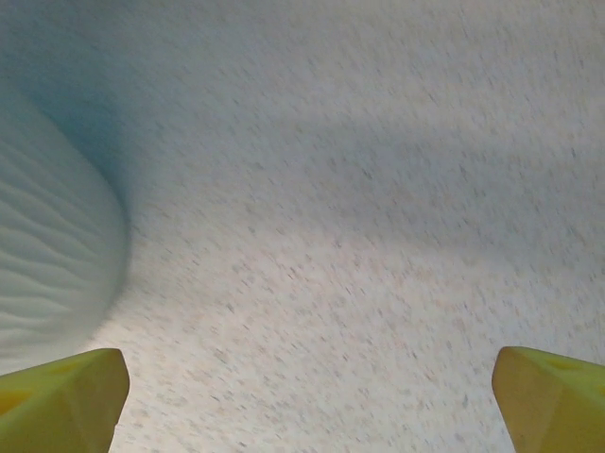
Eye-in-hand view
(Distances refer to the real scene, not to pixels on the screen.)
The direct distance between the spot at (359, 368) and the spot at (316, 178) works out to 163 mm.
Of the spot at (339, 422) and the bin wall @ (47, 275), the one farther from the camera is the spot at (339, 422).
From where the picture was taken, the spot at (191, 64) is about 380 mm away.
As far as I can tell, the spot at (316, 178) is 332 mm from the camera.
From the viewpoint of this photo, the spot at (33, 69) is 385 mm away.
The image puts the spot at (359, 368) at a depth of 274 mm.
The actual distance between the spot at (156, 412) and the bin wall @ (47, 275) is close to 128 mm.
